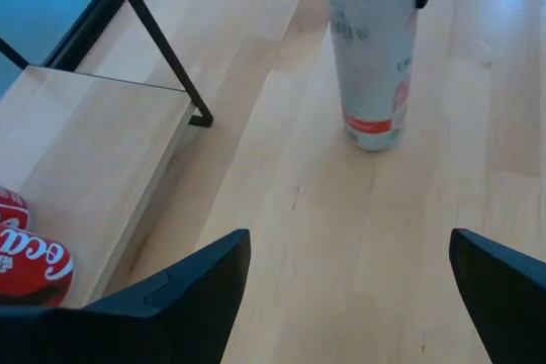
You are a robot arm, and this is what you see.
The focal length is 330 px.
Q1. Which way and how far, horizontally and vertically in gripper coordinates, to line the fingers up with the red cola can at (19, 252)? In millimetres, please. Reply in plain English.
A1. In the end effector's frame, pointing the fingers straight at the red cola can at (19, 252) calls for a shift of 193 millimetres left and 52 millimetres down.

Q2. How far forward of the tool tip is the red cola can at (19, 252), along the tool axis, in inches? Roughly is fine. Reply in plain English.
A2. The approach depth from the fingertips to the red cola can at (19, 252) is about 3 inches.

